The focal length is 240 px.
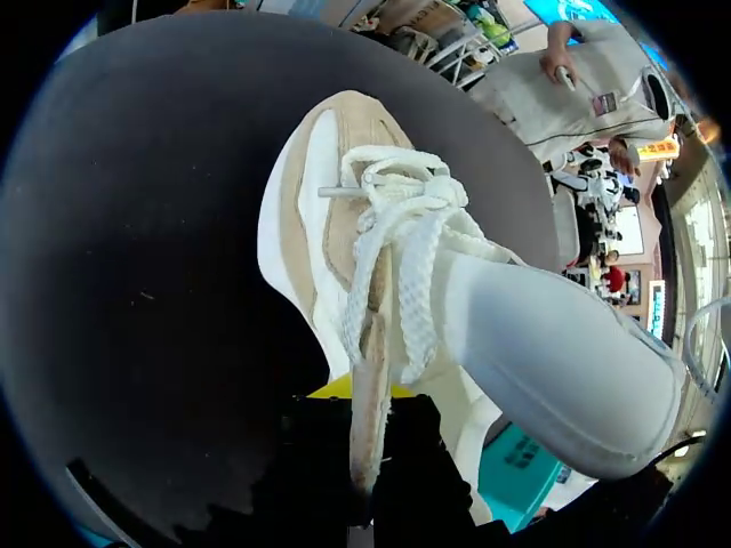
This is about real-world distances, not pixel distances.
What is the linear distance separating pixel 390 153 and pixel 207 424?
0.646 ft

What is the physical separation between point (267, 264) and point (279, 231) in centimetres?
2.4

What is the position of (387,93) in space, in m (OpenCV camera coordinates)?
(0.029, -0.221, 0.222)

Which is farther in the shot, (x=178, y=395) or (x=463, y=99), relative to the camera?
(x=463, y=99)

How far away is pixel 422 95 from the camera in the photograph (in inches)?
10.06

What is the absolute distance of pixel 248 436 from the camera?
0.135 m

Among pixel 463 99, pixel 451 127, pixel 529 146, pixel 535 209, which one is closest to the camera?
pixel 451 127

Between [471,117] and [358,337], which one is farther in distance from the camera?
[471,117]

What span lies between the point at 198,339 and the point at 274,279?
0.068 m

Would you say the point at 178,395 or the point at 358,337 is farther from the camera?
the point at 178,395

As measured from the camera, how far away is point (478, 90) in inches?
20.47

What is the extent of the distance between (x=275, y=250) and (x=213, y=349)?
0.260ft

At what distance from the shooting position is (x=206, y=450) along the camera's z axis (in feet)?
0.380

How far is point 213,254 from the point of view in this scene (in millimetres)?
135

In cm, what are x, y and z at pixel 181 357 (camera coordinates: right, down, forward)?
(-11.8, 5.1, 11.8)

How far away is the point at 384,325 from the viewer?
0.072m

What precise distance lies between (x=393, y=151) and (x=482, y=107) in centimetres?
46.9

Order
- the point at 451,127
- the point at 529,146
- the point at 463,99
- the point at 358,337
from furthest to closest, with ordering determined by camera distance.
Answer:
1. the point at 529,146
2. the point at 463,99
3. the point at 451,127
4. the point at 358,337

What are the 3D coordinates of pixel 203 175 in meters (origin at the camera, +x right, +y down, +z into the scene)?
(-0.111, -0.073, 0.130)

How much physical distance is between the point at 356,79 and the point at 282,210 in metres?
0.207

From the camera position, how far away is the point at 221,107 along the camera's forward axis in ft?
0.431

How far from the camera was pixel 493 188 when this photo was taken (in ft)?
1.070

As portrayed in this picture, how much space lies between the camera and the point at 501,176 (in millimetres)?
352
